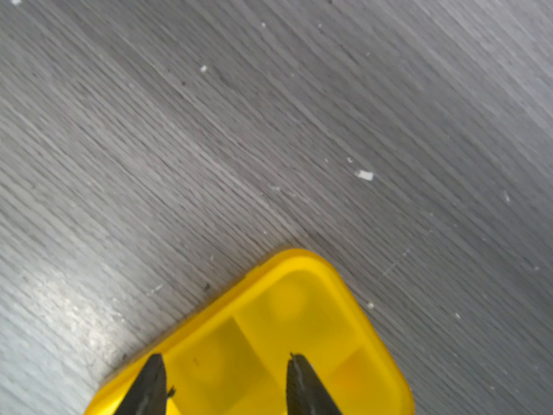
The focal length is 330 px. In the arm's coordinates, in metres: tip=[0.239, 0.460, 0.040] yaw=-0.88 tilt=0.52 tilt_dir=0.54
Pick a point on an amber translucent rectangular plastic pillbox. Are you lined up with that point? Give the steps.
Amber translucent rectangular plastic pillbox: at (315, 327)
Where the gripper would land: (237, 352)
Error right in the picture ≈ 0.026 m
Error up in the picture ≈ 0.007 m
Picture right, in the arm's axes = (cos(yaw), sin(yaw)) = (cos(-0.88), sin(-0.88)) = (0.637, -0.771)
Picture up, in the arm's axes = (-sin(yaw), cos(yaw)) = (0.771, 0.637)
Move = error right × picture right + error up × picture up = 0.026 × (0.637, -0.771) + 0.007 × (0.771, 0.637) = (0.022, -0.016) m
Target = tip + move = (0.239, 0.460) + (0.022, -0.016) = (0.261, 0.444) m
Distance to move = √(0.022² + (-0.016)²) = 0.027 m
Lined up (within 0.02 m)? 0.027 ≥ 0.02, so no
